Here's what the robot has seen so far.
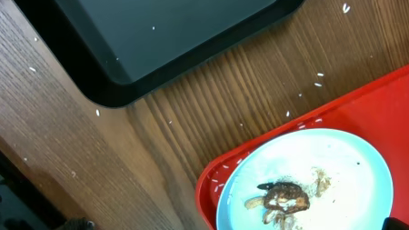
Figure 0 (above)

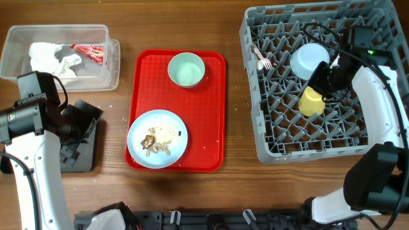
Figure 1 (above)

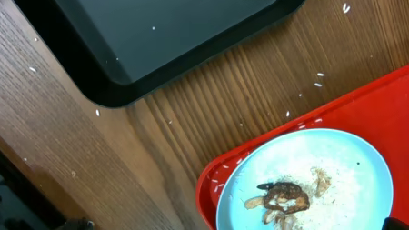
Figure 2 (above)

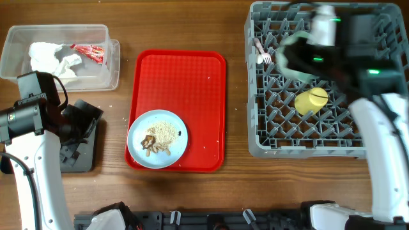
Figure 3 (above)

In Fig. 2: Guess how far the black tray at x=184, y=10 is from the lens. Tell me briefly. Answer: I'd estimate 10 inches.
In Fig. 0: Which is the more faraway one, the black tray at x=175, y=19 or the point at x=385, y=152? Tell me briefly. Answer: The point at x=385, y=152 is more distant.
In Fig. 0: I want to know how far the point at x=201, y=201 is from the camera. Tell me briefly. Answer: Its depth is about 12 inches.
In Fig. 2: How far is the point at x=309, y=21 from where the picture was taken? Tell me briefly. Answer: Maybe 10 inches.
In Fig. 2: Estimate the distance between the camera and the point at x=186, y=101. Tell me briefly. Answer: Looks like 11 inches.
